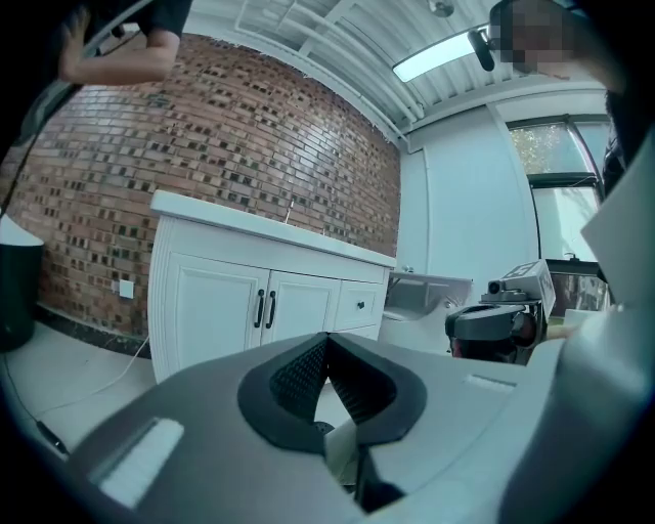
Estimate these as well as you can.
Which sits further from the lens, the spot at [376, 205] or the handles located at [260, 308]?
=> spot at [376, 205]
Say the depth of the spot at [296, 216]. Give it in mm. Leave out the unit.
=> 1001
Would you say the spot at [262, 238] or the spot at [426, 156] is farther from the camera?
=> spot at [426, 156]
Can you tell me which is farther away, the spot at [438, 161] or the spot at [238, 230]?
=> spot at [438, 161]
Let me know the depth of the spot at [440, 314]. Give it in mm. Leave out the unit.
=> 851
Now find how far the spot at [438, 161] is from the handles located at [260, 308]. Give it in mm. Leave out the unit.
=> 2180
